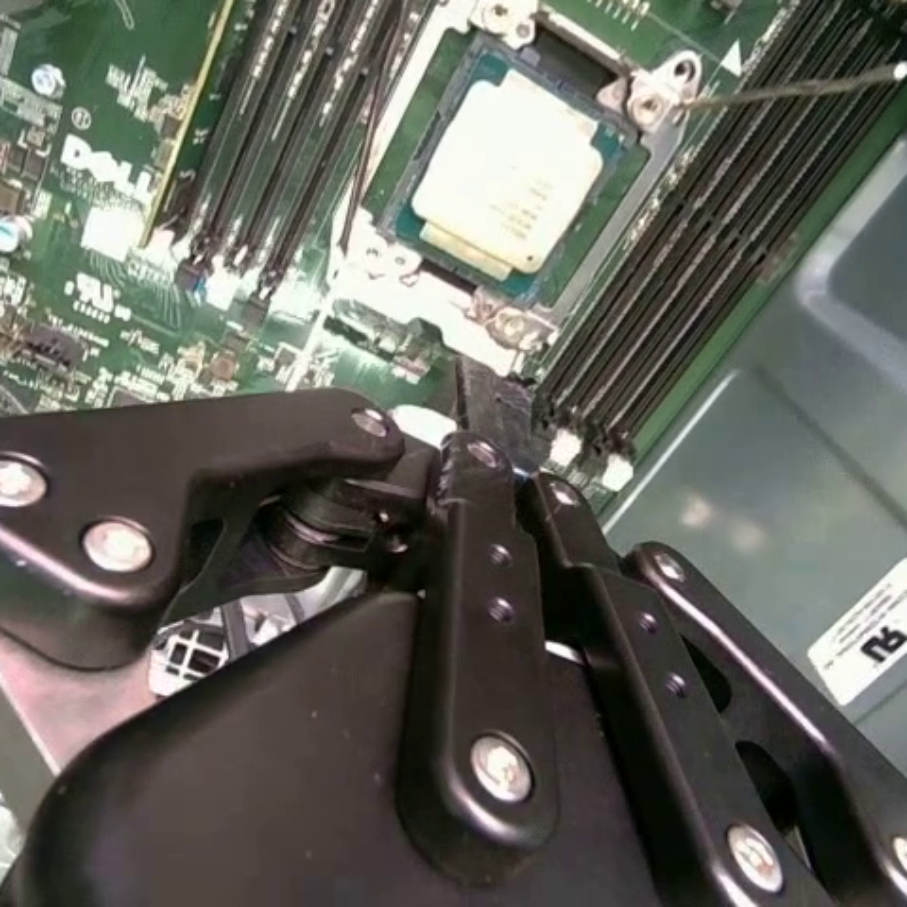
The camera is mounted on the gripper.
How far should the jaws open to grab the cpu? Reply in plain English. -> About 4.3 centimetres.
